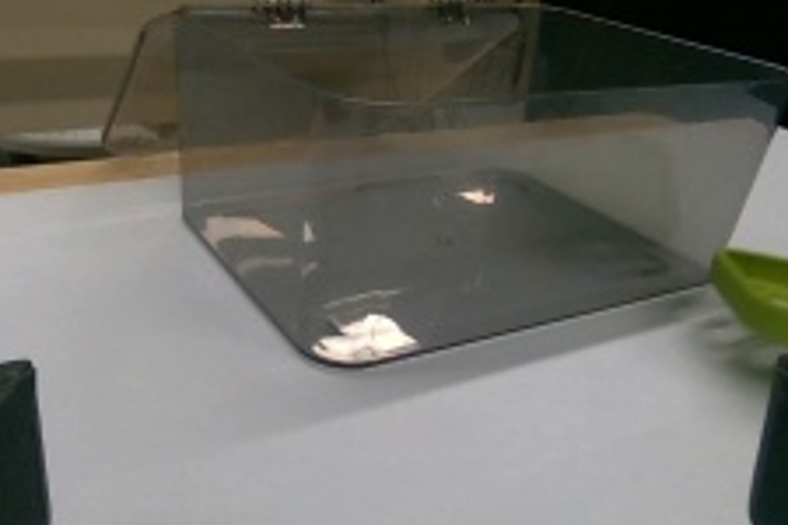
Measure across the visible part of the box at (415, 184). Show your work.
Actual size ≈ 25.2 cm
Edge pixels: (182, 180), (746, 192)
Size in the image = √((746 - 182)² + (192 - 180)²) = 564 px
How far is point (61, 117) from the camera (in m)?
1.397
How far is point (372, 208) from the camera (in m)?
0.246
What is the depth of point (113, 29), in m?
1.349
